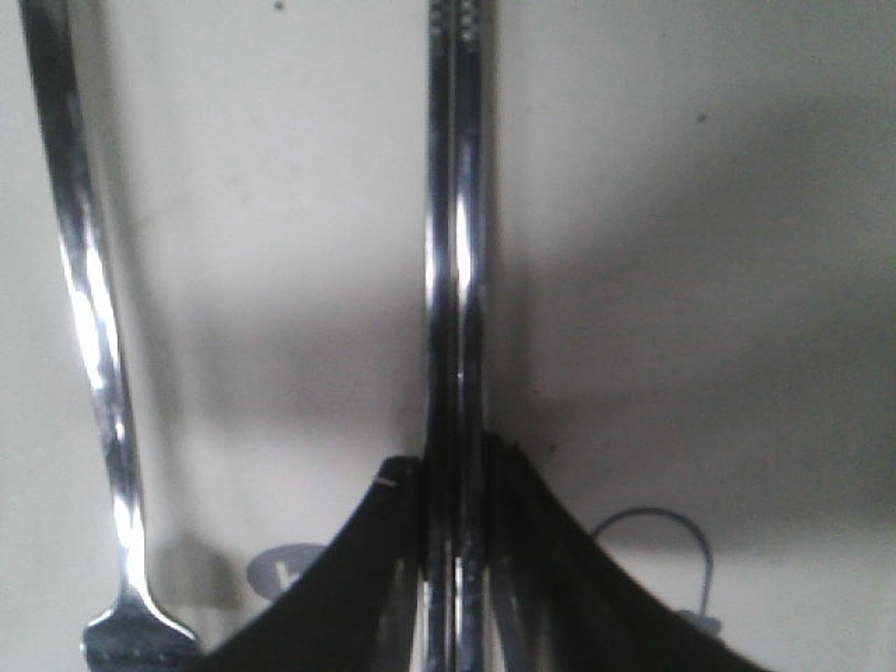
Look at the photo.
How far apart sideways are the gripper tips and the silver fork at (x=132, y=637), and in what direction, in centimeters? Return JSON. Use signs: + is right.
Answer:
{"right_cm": -6.0}
